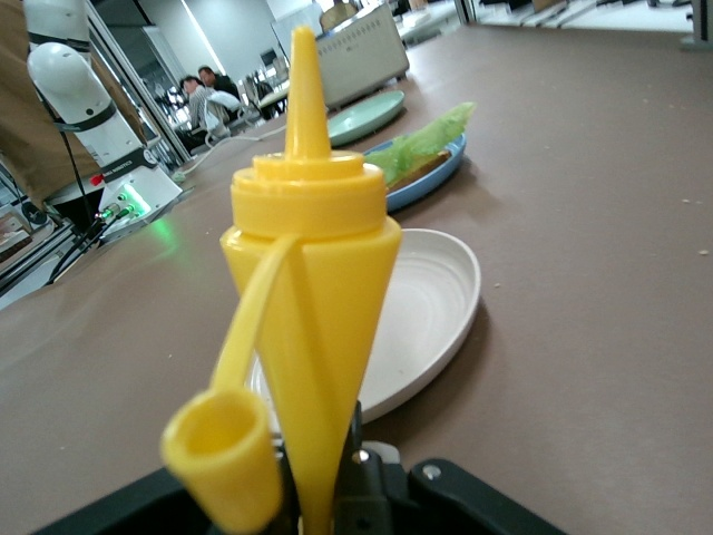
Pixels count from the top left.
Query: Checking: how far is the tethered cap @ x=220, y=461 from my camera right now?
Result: 70mm
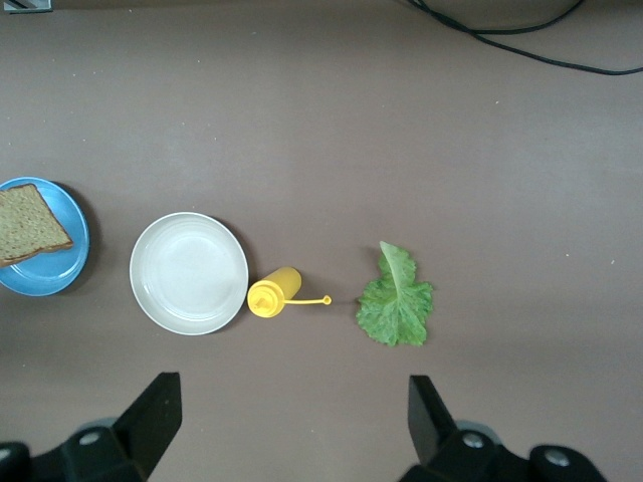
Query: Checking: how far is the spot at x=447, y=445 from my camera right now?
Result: 104mm
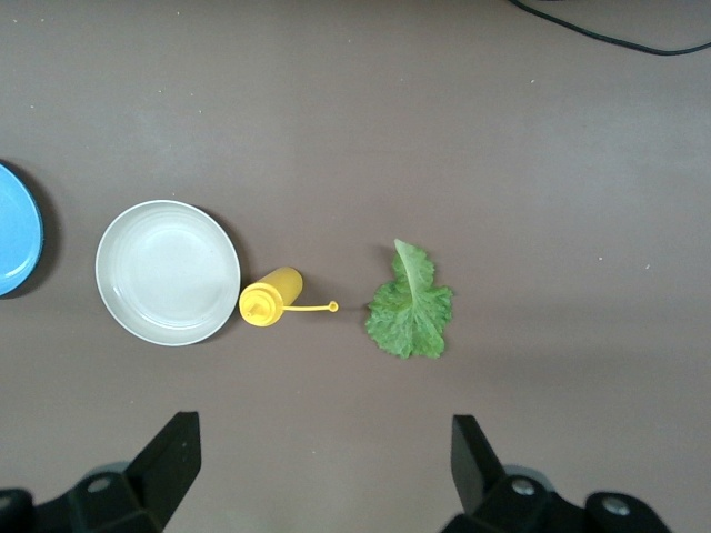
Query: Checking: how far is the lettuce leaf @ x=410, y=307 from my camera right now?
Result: 574mm
